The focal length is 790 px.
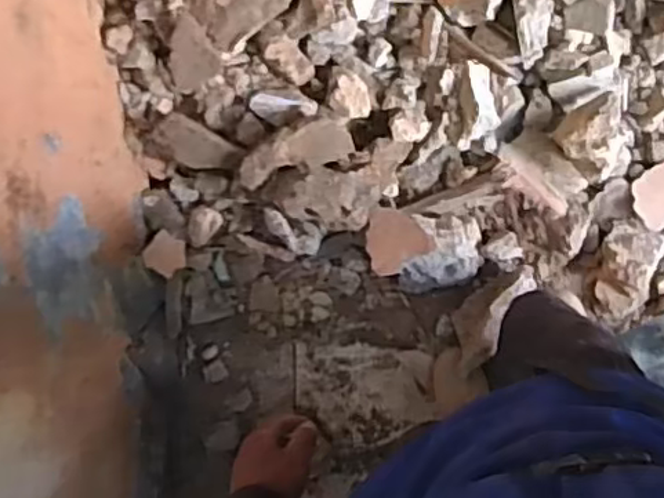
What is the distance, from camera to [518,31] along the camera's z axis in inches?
50.63

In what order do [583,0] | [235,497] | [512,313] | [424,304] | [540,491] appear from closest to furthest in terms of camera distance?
[540,491], [235,497], [512,313], [583,0], [424,304]

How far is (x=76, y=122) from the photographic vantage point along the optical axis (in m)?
1.192

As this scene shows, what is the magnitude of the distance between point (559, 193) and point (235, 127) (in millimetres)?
575

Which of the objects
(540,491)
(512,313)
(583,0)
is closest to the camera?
(540,491)

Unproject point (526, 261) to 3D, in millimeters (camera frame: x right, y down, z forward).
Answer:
(362, 22, 1435)

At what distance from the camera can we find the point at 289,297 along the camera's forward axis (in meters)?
1.496

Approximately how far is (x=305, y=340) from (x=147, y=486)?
1.196 ft

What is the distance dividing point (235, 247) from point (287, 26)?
0.411 metres

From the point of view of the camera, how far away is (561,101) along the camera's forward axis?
138.6cm

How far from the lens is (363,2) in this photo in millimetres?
1323

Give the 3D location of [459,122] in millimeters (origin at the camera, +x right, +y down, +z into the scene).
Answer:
(221, -219, 1360)

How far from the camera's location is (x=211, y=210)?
145.4cm

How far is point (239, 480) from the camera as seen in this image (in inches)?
27.90

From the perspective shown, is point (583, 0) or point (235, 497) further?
point (583, 0)

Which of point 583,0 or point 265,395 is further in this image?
point 265,395

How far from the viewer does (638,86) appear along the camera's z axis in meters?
1.408

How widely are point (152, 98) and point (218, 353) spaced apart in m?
0.466

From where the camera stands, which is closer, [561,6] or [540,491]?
[540,491]

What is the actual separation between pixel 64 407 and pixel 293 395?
0.489 m

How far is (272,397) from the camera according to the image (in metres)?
1.508

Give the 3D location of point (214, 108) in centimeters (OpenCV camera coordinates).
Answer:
(-18.5, -23.1, 138.4)

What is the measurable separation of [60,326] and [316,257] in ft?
1.642
